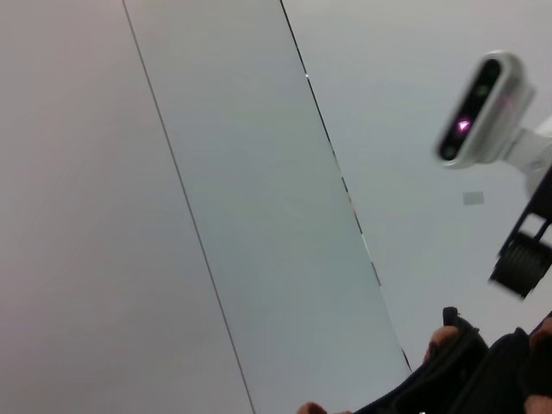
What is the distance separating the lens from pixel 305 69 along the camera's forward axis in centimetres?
84.1

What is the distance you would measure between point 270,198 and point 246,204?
2.00 inches

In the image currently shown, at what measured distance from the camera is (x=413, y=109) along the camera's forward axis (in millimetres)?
791

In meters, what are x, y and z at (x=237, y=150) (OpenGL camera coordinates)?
(-0.041, 0.075, -0.665)

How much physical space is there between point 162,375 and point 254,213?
0.238 m

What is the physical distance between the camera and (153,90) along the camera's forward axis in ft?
1.918

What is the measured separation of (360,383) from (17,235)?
0.502 m

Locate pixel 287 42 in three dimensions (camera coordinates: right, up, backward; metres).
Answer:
(0.026, 0.255, -0.807)

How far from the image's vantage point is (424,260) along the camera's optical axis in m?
0.828

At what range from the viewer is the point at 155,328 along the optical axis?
50.6cm

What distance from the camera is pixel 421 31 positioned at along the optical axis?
0.768m

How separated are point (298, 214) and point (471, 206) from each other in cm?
27.2

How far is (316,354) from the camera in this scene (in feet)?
2.242

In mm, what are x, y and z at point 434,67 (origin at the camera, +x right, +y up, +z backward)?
(238, 206, -770)

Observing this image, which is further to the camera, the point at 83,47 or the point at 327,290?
the point at 327,290

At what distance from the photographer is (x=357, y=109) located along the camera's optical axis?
82.0 centimetres

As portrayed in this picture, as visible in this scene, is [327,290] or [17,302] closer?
[17,302]

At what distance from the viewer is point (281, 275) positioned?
0.672 metres

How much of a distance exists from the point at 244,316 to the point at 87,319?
19.7cm

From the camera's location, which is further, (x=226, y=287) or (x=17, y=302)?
(x=226, y=287)

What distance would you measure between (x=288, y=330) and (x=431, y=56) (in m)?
0.444
